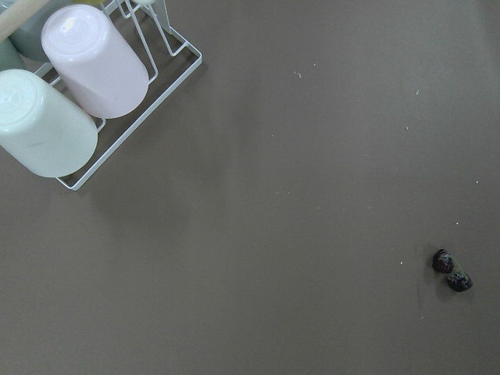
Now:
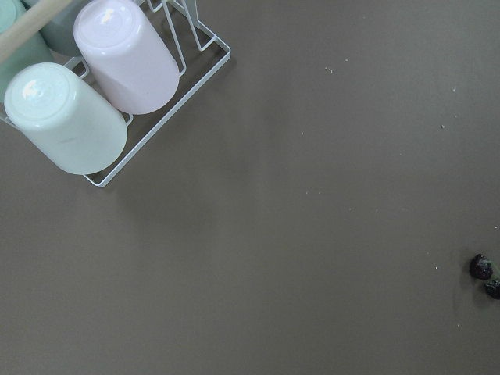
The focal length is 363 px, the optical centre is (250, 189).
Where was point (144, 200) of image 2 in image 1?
[117, 202]
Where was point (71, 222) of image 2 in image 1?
[45, 224]
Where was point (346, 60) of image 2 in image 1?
[314, 65]
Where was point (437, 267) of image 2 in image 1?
[401, 262]
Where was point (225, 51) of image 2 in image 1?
[196, 56]
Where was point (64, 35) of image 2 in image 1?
[34, 42]
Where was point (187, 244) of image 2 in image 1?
[160, 245]
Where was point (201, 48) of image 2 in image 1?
[172, 53]
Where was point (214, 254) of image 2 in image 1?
[187, 253]
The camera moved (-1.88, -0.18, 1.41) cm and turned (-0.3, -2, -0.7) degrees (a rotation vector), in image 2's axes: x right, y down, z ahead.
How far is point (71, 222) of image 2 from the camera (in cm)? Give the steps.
Same point in image 1: (45, 224)
Lens distortion: small
Corrected for the turn = (45, 224) rotated by (0.3, 2, 0.7) degrees = (61, 219)
Parallax in x = 61 - 71 = -10 px
Pixels from centre = 61 - 250 = -189 px
Depth = (focal length * move right - pixels from centre * move ahead) / parallax = (363 * (-1.88) - (-189) * 1.41) / (-10) = (-682.44 - (-266.49)) / (-10) = -415.95 / (-10) = 41.6 cm
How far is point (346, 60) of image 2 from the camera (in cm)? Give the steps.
Same point in image 1: (314, 65)
Lens distortion: small
Corrected for the turn = (314, 65) rotated by (0.3, 2, 0.7) degrees = (329, 63)
Parallax in x = 329 - 346 = -17 px
Pixels from centre = 329 - 250 = 79 px
Depth = (focal length * move right - pixels from centre * move ahead) / parallax = (363 * (-1.88) - 79 * 1.41) / (-17) = (-682.44 - 111.39) / (-17) = -793.83 / (-17) = 46.7 cm
